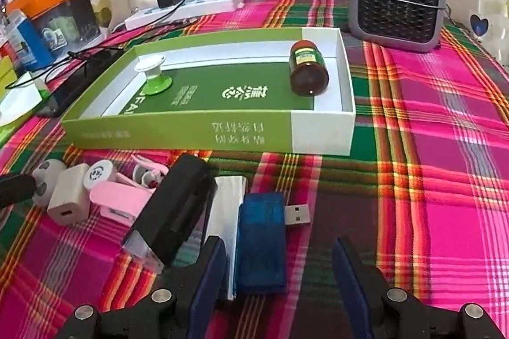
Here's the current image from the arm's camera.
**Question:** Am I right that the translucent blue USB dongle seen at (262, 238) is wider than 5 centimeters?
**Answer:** Nope.

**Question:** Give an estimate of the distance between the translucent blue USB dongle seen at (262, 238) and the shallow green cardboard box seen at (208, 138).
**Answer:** About 8.3 centimeters.

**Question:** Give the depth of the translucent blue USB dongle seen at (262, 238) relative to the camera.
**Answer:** About 12.5 centimeters.

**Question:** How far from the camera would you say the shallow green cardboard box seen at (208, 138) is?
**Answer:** About 17.6 centimeters.

